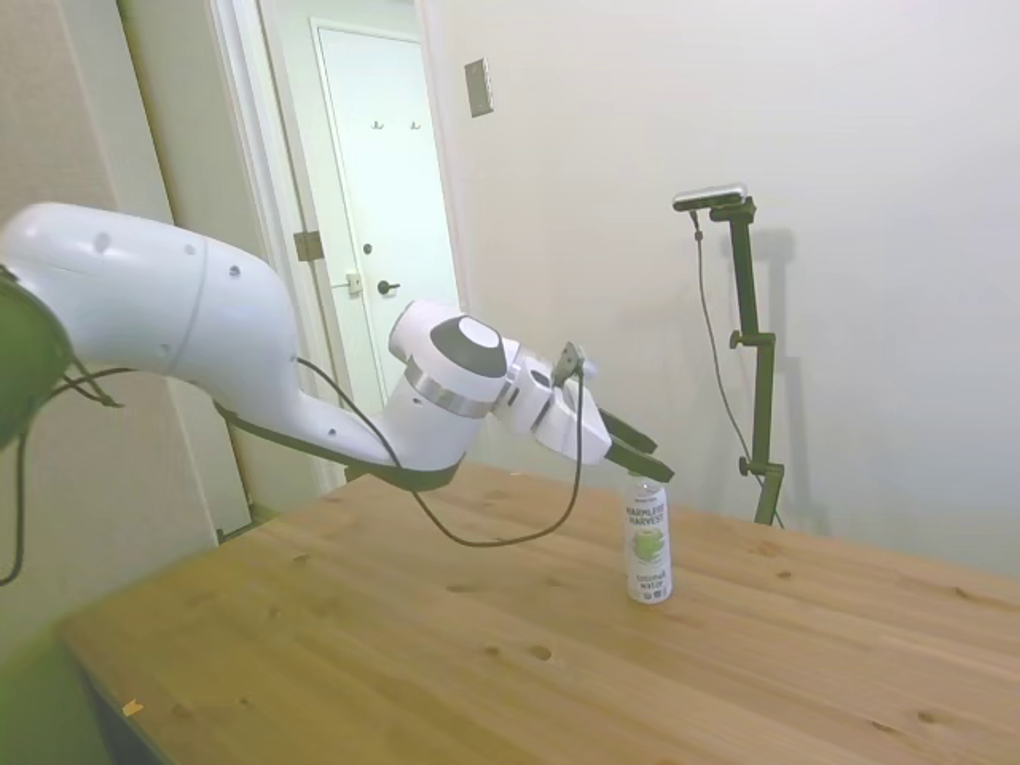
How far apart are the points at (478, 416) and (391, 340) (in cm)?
14.1
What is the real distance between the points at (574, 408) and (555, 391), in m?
0.04
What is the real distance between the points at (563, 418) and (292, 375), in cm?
26.9
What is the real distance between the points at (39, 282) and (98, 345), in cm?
5.1
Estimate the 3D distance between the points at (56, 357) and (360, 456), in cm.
27.3
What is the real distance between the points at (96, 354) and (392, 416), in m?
0.26
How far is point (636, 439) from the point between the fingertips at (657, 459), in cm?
4.2
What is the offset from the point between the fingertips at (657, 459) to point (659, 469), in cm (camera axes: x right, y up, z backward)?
-0.9, -0.5, 4.4
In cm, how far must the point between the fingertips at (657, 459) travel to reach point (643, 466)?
5.6
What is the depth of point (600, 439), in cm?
64.7
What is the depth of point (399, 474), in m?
0.62
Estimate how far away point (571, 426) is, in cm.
64.5
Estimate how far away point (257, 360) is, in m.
0.48
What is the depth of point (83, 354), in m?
0.42
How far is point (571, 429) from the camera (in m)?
0.65
